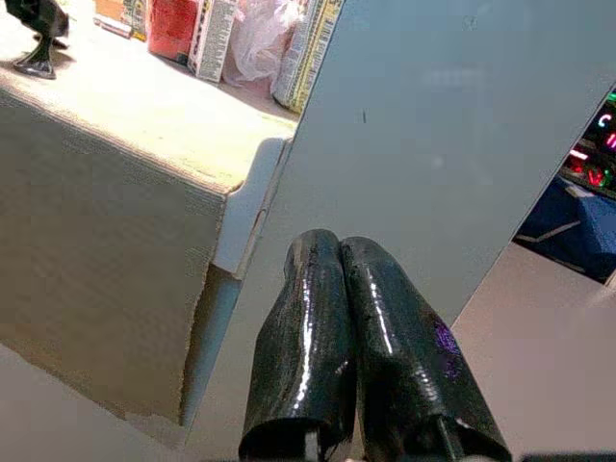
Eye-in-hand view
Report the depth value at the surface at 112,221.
The camera is 7.9 inches from the surface at 112,221.
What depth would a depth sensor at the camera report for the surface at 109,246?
Estimated at 8.1 inches.
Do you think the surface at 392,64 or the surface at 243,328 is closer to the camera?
The surface at 392,64 sits closer.
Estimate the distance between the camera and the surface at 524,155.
That's 5.4 inches.
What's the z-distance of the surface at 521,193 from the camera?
5.6 inches.
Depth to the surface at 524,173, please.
The camera is 5.5 inches from the surface at 524,173.
